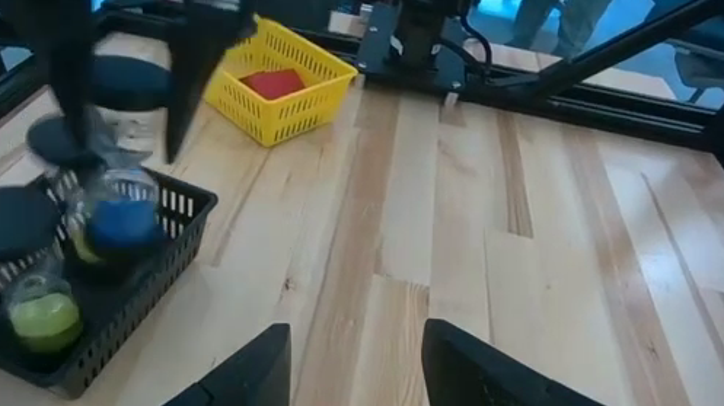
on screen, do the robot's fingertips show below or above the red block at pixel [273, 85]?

below

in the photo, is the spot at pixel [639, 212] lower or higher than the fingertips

higher

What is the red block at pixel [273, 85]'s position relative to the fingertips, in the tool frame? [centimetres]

5.9 centimeters left, 5.7 centimeters up and 41.3 centimeters forward

